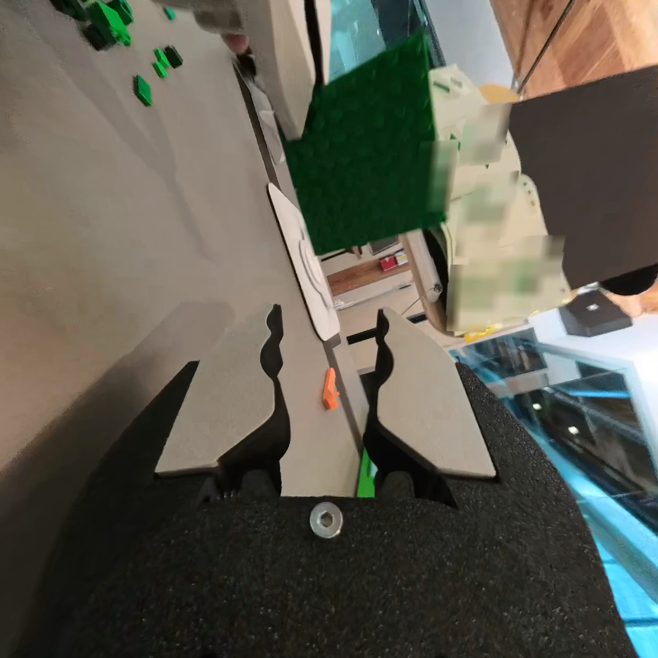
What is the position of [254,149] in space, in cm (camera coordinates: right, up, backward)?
(-9.8, 23.4, -36.0)

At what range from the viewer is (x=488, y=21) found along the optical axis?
129.10 inches

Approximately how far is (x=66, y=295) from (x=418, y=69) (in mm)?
144

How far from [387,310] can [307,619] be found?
97 mm

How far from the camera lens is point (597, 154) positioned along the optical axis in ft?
1.319

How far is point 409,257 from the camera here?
382 millimetres

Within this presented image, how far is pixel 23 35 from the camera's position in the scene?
0.107 meters

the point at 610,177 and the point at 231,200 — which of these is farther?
the point at 610,177

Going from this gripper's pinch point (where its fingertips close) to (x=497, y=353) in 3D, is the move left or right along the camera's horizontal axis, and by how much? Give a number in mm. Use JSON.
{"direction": "right", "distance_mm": 2309}

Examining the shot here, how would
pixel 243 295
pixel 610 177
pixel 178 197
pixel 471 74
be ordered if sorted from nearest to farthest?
pixel 178 197 < pixel 243 295 < pixel 610 177 < pixel 471 74

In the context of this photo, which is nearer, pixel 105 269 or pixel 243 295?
pixel 105 269

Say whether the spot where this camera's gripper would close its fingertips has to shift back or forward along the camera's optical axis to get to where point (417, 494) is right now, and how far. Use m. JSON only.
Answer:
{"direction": "back", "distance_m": 0.077}

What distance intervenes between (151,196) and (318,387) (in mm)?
227

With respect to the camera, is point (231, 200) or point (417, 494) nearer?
point (417, 494)

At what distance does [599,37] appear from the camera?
259.6 cm

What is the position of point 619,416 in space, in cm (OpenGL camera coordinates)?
(338.5, -101.9, -321.3)

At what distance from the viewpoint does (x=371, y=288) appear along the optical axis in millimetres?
3760

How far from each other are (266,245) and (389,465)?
0.265 m

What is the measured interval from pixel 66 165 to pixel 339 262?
392.3 centimetres

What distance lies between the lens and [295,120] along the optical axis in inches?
4.35

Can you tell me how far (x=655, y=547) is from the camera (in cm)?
300.9

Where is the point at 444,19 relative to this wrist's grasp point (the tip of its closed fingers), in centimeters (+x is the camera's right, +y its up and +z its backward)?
(141.8, 379.4, -325.2)

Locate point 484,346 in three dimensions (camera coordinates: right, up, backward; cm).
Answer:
(216.4, -24.1, -385.2)

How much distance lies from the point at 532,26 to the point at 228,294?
5094 mm

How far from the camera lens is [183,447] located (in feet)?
0.212

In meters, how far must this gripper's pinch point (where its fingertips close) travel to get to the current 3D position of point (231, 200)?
0.168

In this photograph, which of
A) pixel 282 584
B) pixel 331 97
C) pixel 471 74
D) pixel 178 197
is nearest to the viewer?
pixel 282 584
